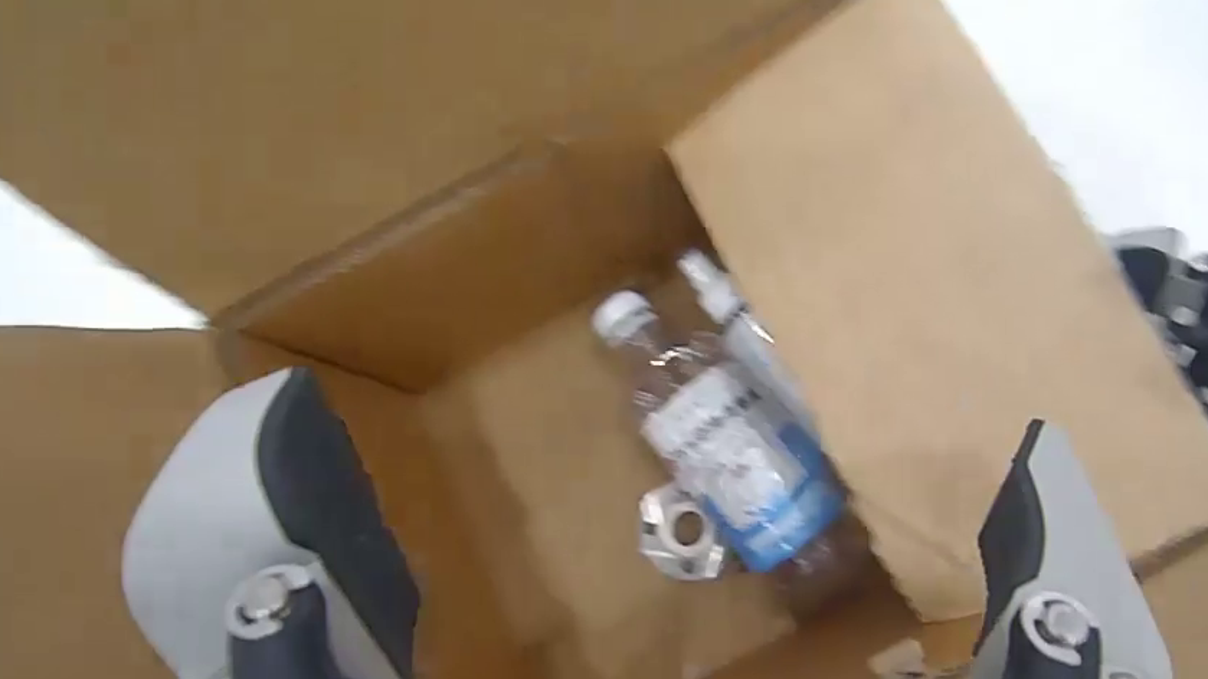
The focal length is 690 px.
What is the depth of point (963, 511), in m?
0.240
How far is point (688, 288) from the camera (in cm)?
39.8
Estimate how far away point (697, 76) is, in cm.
26.8
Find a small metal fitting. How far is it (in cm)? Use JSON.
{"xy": [677, 540], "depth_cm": 37.3}
